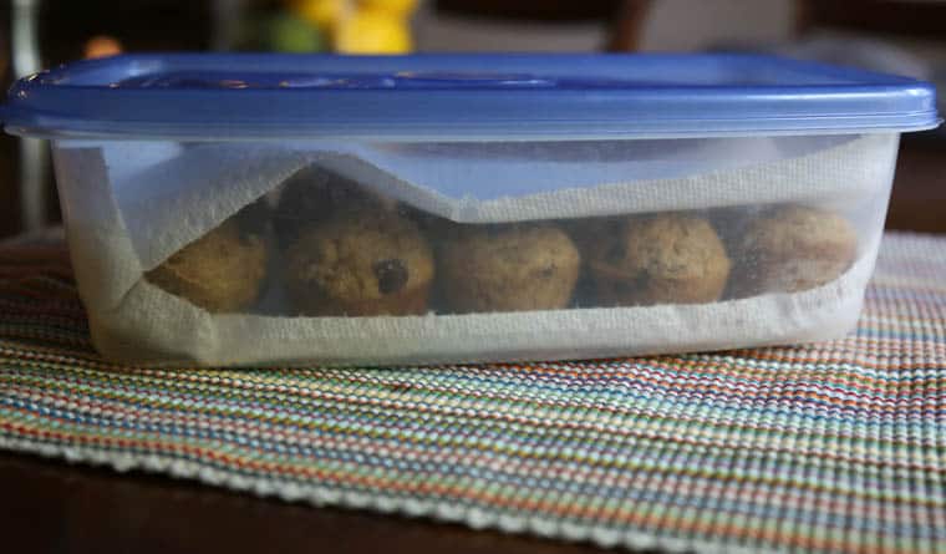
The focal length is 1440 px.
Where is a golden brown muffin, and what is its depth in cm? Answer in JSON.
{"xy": [360, 267], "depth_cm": 46.1}
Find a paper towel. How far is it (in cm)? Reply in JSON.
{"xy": [249, 172], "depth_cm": 44.5}
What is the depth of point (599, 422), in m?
0.436
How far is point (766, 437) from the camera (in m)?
0.430
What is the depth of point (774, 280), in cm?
48.6
